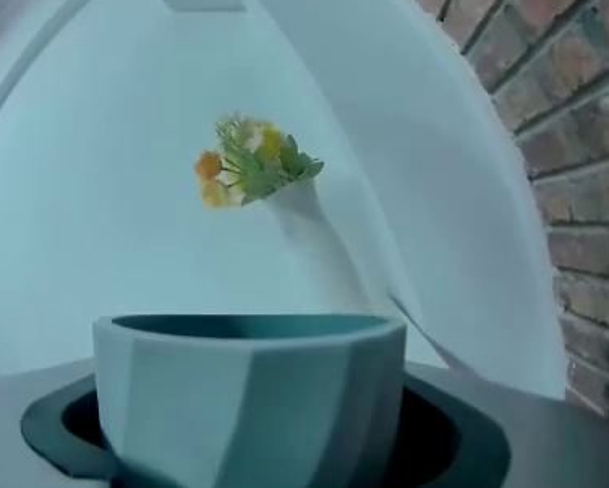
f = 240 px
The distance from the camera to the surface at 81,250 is 52 cm.
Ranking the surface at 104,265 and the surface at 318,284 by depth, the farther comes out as the surface at 104,265.
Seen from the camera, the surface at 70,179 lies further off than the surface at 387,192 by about 20 cm.
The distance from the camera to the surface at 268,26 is 32 cm.
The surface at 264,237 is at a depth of 48 cm.
